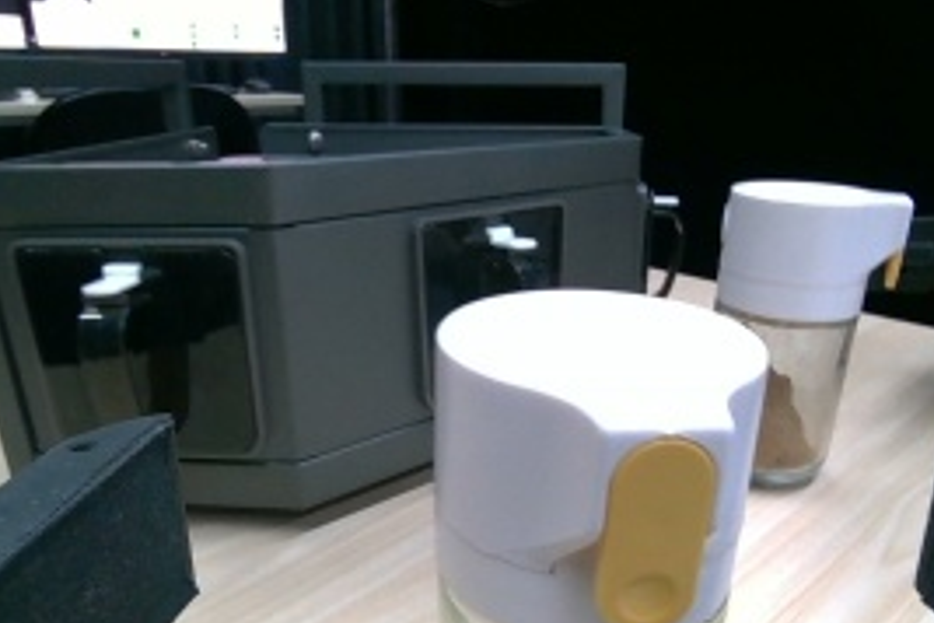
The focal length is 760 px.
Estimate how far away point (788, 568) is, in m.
0.282
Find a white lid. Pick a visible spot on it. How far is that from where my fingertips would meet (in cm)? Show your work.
Where the fingertips would meet: pixel (546, 458), depth: about 11.4 cm
White lid: pixel (809, 232), depth: about 29.4 cm
Forward = object depth - fingertip depth = 29.4 - 11.4 = 18.0 cm
Right of the fingertips: about 11.8 cm
Down from the fingertips: about -7.5 cm
Total distance = sqrt(forward^2 + right^2 + down^2) = sqrt(18.0^2 + 11.8^2 + (-7.5)^2) = 22.8 cm
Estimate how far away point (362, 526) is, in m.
0.299
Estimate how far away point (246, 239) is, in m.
0.256
